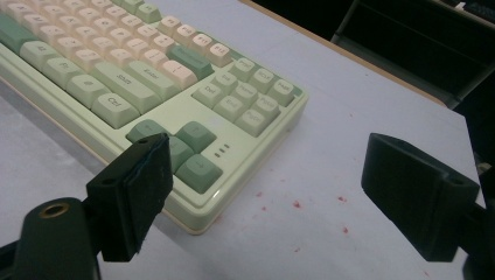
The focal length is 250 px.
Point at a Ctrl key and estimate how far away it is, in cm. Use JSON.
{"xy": [110, 107], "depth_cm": 14.9}
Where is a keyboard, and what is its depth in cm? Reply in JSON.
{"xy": [127, 75], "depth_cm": 17.3}
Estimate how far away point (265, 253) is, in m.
0.146
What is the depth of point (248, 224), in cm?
15.5
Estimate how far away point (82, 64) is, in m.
0.171
